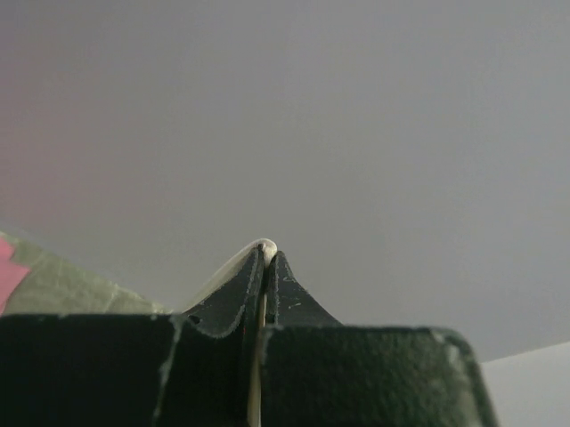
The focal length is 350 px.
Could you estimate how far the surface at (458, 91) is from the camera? 346 mm
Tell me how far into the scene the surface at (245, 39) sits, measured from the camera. 296 mm
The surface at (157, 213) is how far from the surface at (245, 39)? 243 mm
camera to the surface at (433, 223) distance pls 482 mm
